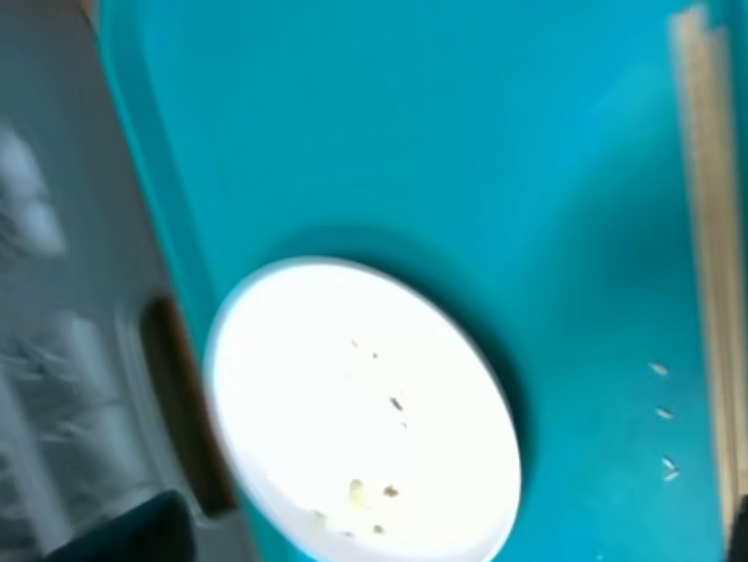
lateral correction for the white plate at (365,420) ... left
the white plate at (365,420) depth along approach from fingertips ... 19.1 cm
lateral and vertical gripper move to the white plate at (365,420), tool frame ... left by 5.3 cm; down by 11.3 cm
